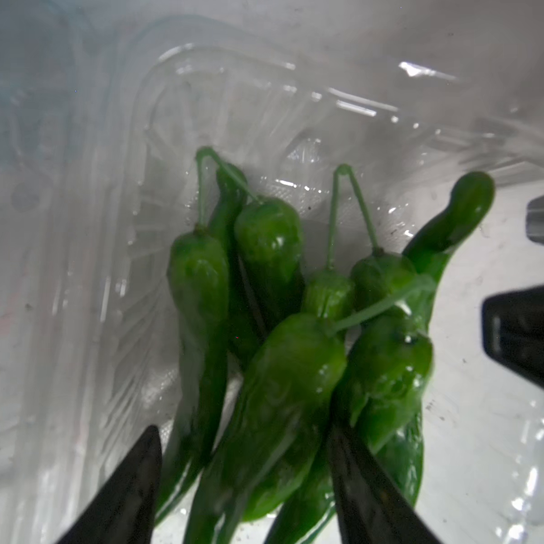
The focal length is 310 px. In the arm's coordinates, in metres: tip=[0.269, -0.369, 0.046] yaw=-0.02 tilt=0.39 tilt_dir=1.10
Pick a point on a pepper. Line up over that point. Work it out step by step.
Pepper: at (186, 458)
Spot straight below the gripper: (240, 439)
Error right in the image: about -0.017 m
Error up in the image: about -0.004 m
Image right, in the arm's axes = (cos(yaw), sin(yaw)) = (cos(-0.02), sin(-0.02)) = (1.000, -0.020)
Image up, in the arm's axes = (-sin(yaw), cos(yaw)) = (0.020, 1.000)
Move = error right * image right + error up * image up = -0.017 * (1.000, -0.020) + (-0.004) * (0.020, 1.000) = (-0.017, -0.004) m
Target = tip + move = (0.269, -0.369) + (-0.017, -0.004) = (0.252, -0.373) m
Distance to move = sqrt((-0.017)^2 + (-0.004)^2) = 0.017 m
Lined up already (within 0.02 m)? 0.017 < 0.02, so yes
